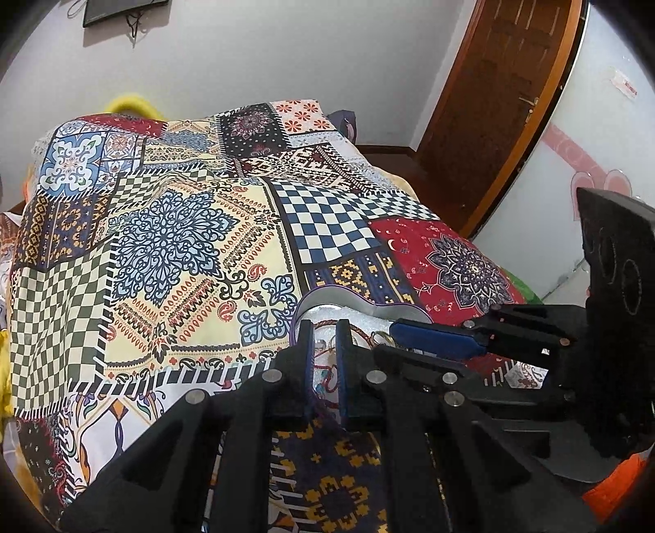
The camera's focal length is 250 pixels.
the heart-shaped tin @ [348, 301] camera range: 17.6 cm
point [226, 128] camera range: 51.0 cm
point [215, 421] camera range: 6.1 cm
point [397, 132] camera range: 177.4 cm
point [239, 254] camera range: 20.3 cm
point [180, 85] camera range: 78.4 cm
